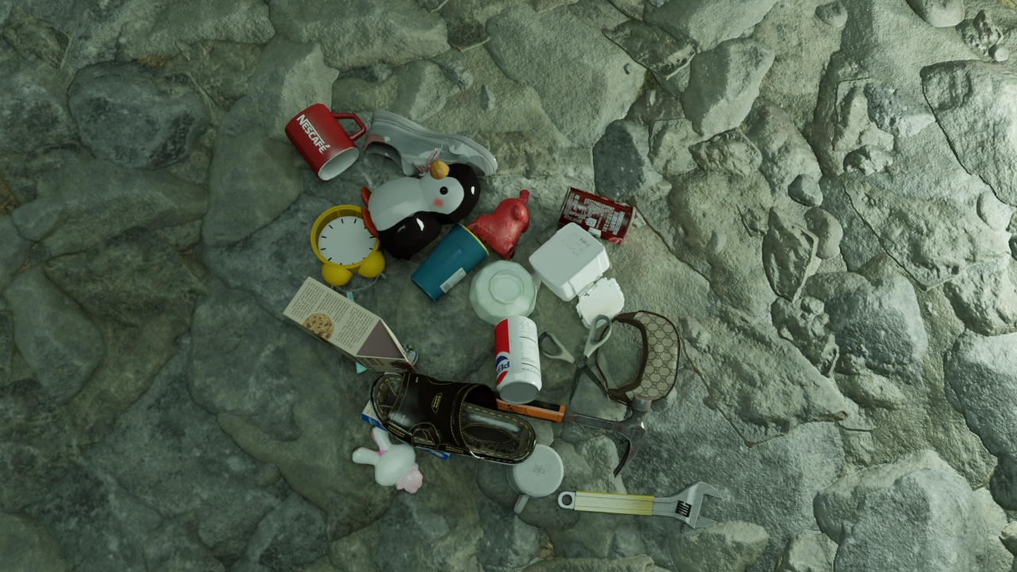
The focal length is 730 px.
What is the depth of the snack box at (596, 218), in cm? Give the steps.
Opposite edges: (562, 205), (628, 227)
Actual size parallel to the image plane ≈ 12.1 cm
Size in pixels = √((628 − 562)² + (227 − 205)²) = 70 px
Distance = focal length × actual size / size in pixels = 730 × 12.1 / 70 = 126.2 cm
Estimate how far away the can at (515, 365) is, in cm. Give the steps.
Opposite edges: (516, 315), (519, 404)
Actual size parallel to the image plane ≈ 14.1 cm
Size in pixels = √((519 − 516)² + (404 − 315)²) = 89 px
Distance = focal length × actual size / size in pixels = 730 × 14.1 / 89 = 115.7 cm
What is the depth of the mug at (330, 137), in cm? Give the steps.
Opposite edges: (306, 108), (350, 166)
Actual size parallel to the image plane ≈ 12.4 cm
Size in pixels = √((350 − 306)² + (166 − 108)²) = 73 px
Distance = focal length × actual size / size in pixels = 730 × 12.4 / 73 = 124.0 cm
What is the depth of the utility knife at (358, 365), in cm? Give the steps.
Opposite edges: (348, 290), (361, 372)
Actual size parallel to the image plane ≈ 13.7 cm
Size in pixels = √((361 − 348)² + (372 − 290)²) = 83 px
Distance = focal length × actual size / size in pixels = 730 × 13.7 / 83 = 120.5 cm
